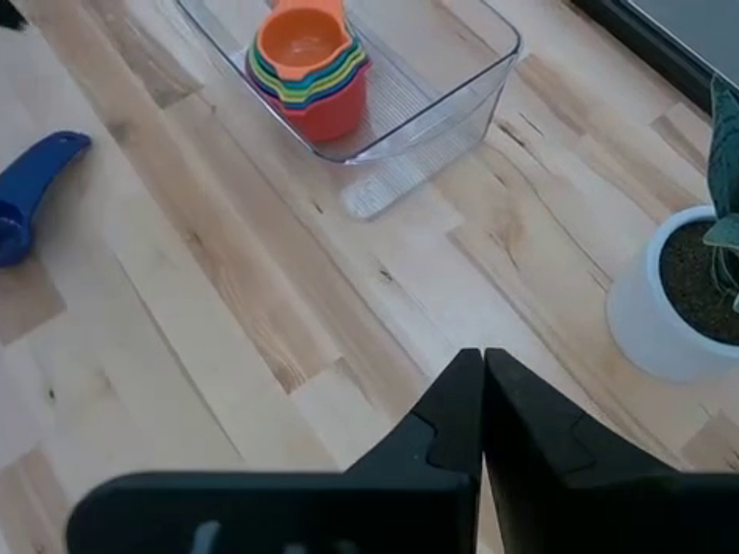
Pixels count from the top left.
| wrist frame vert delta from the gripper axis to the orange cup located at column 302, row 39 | up by 9.3 cm |
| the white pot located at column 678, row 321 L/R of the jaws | right |
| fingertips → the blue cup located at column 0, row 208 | 41.7 cm |
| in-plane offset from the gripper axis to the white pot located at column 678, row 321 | right by 12.4 cm, down by 6.2 cm |
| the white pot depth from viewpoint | 28.2 cm |
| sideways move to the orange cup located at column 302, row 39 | left by 10.7 cm |
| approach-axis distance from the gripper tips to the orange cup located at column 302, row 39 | 30.0 cm |
